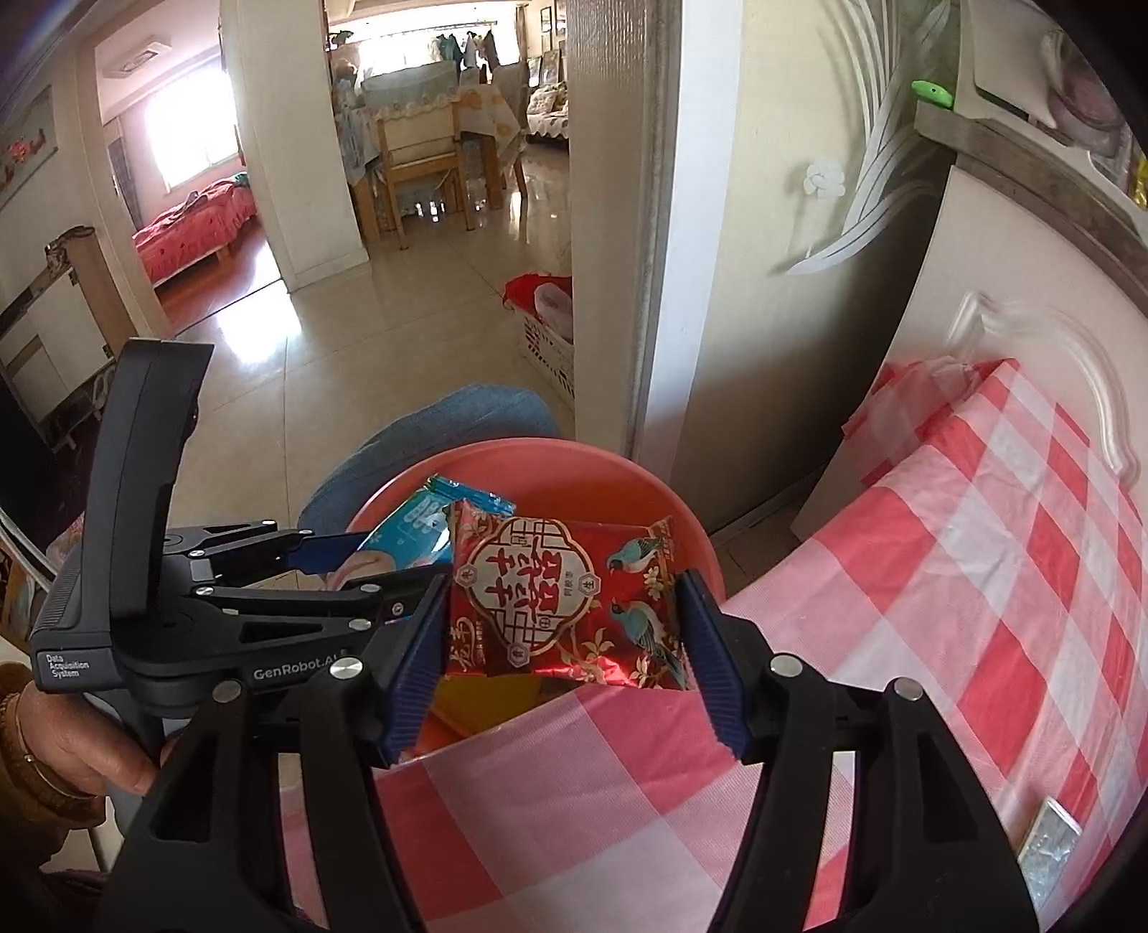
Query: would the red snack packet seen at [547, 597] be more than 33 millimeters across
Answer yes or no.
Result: Yes
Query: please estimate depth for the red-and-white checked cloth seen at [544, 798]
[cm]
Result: Estimated at 10.8 centimeters.
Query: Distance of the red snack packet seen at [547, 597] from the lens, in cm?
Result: About 10.9 centimeters from the camera.
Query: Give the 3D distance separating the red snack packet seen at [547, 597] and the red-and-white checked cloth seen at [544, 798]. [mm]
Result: They're about 69 millimeters apart.
